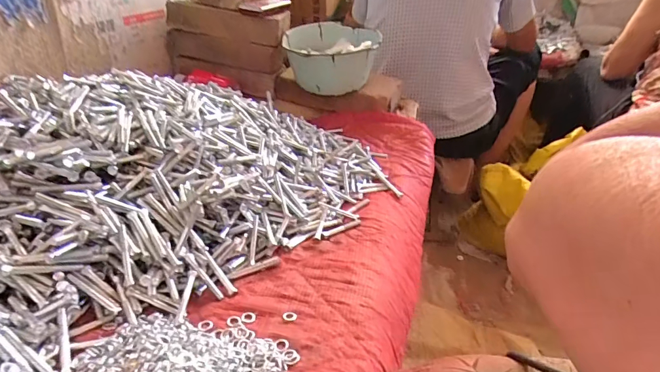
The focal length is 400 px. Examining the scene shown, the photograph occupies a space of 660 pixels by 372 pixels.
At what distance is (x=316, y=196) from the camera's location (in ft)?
1.781

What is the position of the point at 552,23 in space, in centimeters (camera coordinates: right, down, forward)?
(97.1, -70.6, 173.0)

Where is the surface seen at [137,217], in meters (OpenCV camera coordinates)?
(-0.194, 0.032, 0.399)

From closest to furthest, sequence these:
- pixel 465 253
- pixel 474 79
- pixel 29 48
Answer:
pixel 29 48 → pixel 474 79 → pixel 465 253

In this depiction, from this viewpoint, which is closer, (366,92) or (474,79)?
(366,92)

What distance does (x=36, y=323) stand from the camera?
326mm

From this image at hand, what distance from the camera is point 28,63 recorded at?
551 mm

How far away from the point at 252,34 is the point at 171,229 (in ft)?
1.639

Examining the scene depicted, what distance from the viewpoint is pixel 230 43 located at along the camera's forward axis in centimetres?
78.0

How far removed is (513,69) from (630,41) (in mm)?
297

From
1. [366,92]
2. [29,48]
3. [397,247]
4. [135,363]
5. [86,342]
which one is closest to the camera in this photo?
[135,363]

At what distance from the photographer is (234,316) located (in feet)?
1.188

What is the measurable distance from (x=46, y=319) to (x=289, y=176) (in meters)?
0.305

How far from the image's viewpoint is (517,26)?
3.621ft

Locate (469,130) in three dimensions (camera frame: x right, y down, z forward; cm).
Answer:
(36.0, -14.3, 102.4)

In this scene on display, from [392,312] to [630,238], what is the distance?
1.030 ft

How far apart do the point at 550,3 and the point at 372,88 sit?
1483 millimetres

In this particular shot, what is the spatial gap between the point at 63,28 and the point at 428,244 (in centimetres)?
96.4

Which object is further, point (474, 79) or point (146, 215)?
point (474, 79)

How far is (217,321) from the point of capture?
357 millimetres

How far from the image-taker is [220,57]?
809 mm

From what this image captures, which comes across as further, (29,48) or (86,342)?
(29,48)

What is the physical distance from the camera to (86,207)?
1.259 ft
